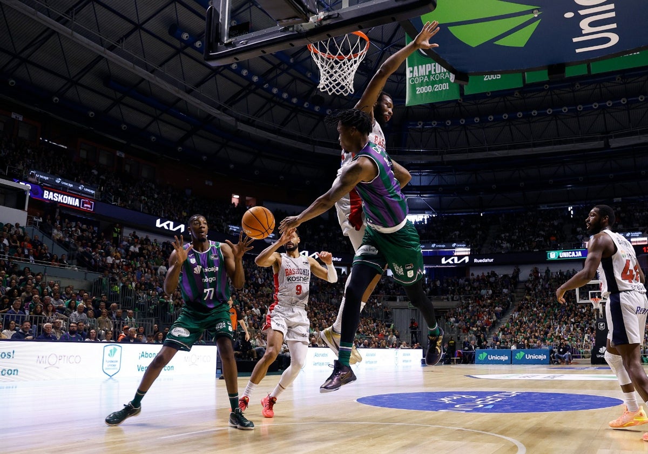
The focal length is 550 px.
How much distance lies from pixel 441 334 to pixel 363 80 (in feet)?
85.5

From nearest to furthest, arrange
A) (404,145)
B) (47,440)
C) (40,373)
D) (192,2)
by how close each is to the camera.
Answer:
(47,440), (40,373), (192,2), (404,145)

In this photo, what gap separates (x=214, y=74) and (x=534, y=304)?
2314 centimetres

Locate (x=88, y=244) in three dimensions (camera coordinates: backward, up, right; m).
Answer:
(-22.67, -0.70, -9.74)

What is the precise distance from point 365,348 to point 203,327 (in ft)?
56.5

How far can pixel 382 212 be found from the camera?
4.75 metres

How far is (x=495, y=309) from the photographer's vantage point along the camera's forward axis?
34.5m

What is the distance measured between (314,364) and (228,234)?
14.1 m

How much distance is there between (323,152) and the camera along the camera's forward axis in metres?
33.1

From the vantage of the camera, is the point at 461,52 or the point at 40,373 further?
the point at 40,373

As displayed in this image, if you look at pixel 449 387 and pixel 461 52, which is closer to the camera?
pixel 461 52

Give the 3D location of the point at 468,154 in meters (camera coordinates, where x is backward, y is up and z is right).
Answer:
(-34.19, 4.53, 9.00)

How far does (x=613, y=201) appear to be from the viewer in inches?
1542

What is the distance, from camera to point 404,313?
38.6 m

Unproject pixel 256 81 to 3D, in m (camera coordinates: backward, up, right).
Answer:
(-27.03, 7.15, -3.34)

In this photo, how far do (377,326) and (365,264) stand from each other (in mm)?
27777

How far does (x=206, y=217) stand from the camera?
31312mm

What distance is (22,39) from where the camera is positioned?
2184 centimetres

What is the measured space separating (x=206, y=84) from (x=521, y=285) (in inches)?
997

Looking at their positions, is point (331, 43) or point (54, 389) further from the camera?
point (331, 43)

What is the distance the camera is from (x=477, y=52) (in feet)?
24.4

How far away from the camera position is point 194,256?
6.05 m

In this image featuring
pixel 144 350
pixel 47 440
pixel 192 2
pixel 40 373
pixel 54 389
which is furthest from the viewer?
pixel 192 2
